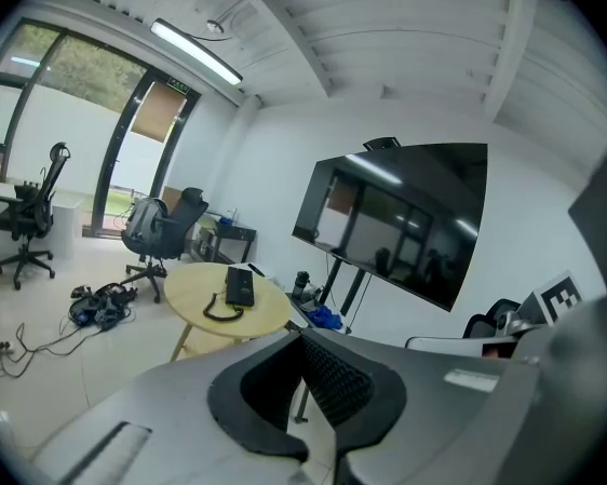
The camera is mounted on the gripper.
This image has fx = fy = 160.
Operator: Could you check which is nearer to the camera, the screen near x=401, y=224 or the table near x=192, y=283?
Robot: The table.
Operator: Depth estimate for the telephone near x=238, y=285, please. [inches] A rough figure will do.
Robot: 24 in.
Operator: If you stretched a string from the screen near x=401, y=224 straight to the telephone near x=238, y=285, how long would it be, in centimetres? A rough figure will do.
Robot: 75 cm.
